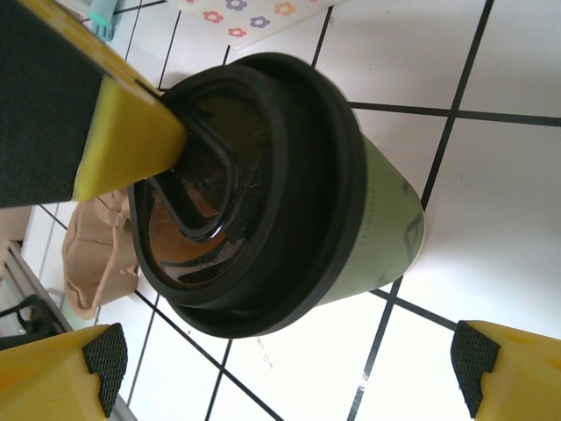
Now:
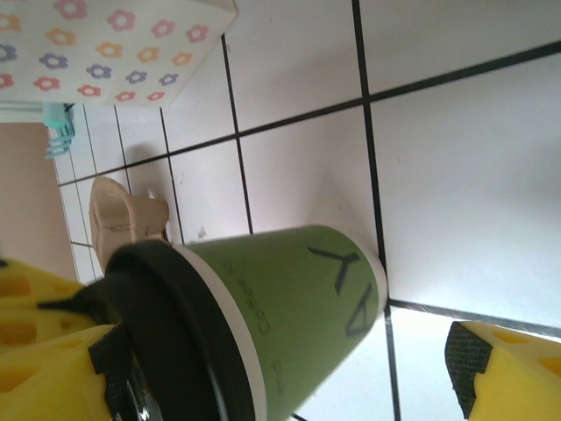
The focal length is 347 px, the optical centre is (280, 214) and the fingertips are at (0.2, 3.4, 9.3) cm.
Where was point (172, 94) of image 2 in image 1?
[251, 38]
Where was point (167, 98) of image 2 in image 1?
[244, 40]
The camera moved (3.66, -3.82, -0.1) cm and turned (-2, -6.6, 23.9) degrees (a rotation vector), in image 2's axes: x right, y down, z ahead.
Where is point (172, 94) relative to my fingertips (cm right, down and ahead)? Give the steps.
Same point in image 1: (251, 38)
Lens distortion: small
Without the rotation = (251, 38) rotated by (2, 6.6, -23.9) degrees = (218, 44)
Shift in y = 44 - 94 = -50 px
Pixels from centre = 44 - 214 = -170 px
Depth = (focal length · move down - pixels from centre · move ahead) / shift = (347 · (-3.82) - (-170) · (-0.1)) / (-50) = (-1325.54 - 17) / (-50) = -1342.54 / (-50) = 26.9 cm
Right of the camera = (x - centre x) · depth / focal length = (172 - 280) · 26.9 / 347 = -8.4 cm
Down from the camera = (y - centre y) · depth / focal length = (94 - 214) · 26.9 / 347 = -9.3 cm
Offset = (right, down, depth) - fingertips = (-8.4, -9.3, 26.9) - (0.2, 3.4, 9.3) = (-8.6, -12.7, 17.6) cm
Between the fingers? no
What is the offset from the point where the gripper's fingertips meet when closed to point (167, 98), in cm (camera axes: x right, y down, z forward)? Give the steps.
Same point in image 1: (244, 40)
Lens distortion: small
Without the rotation = (244, 40) rotated by (2, 6.6, -23.9) degrees = (213, 50)
Shift in y = 50 - 98 = -48 px
Pixels from centre = 50 - 214 = -164 px
Depth = (focal length · move down - pixels from centre · move ahead) / shift = (347 · (-3.82) - (-164) · (-0.1)) / (-48) = (-1325.54 - 16.4) / (-48) = -1341.94 / (-48) = 28.0 cm
Right of the camera = (x - centre x) · depth / focal length = (167 - 280) · 28.0 / 347 = -9.1 cm
Down from the camera = (y - centre y) · depth / focal length = (98 - 214) · 28.0 / 347 = -9.4 cm
Offset = (right, down, depth) - fingertips = (-9.1, -9.4, 28.0) - (0.2, 3.4, 9.3) = (-9.3, -12.8, 18.7) cm
Between the fingers? no
